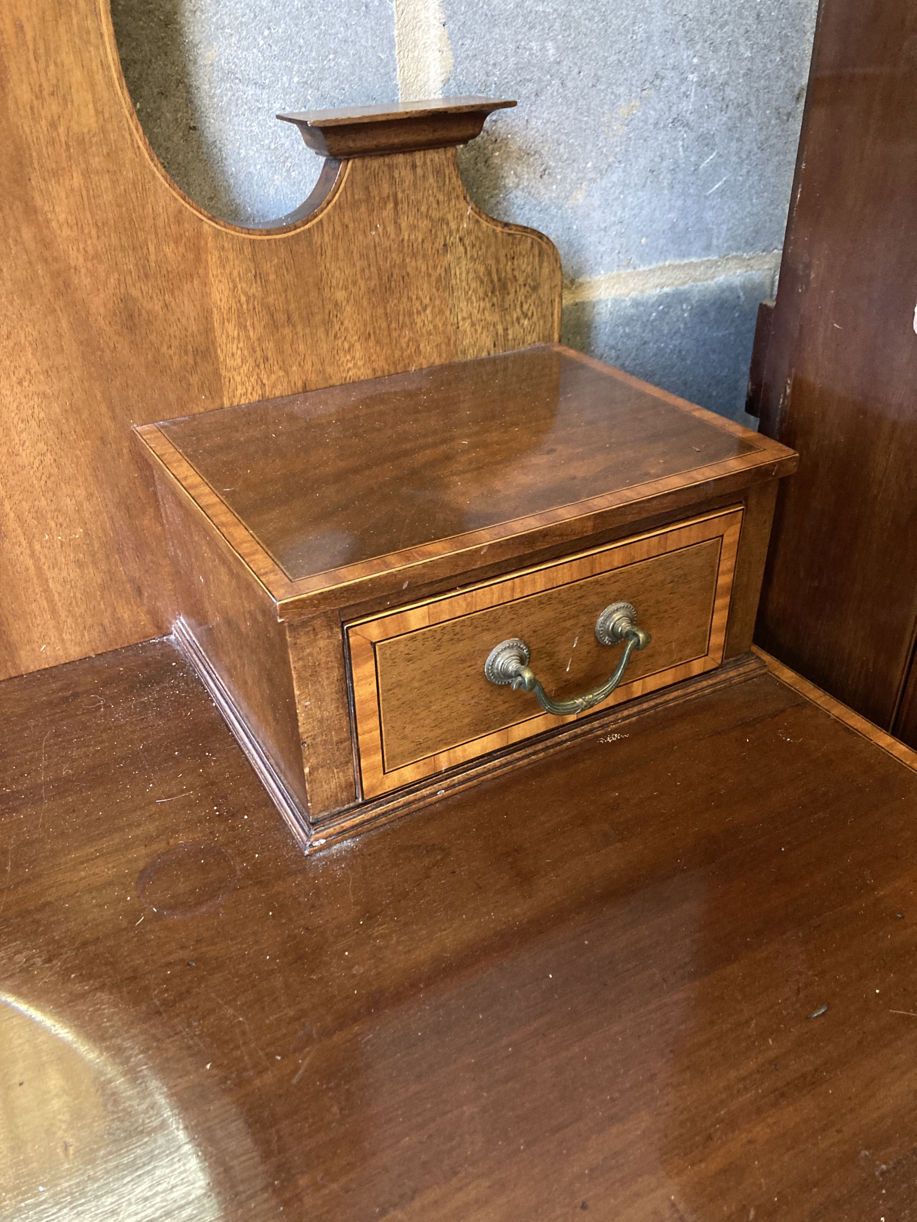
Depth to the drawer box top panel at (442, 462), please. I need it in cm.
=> 67.0
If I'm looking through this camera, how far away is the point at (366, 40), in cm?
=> 76.3
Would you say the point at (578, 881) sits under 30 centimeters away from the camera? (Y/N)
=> N
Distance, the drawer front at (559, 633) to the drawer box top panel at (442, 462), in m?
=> 0.095
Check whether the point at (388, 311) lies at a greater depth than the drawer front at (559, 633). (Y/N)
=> Y
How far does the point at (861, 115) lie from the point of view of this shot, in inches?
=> 27.9
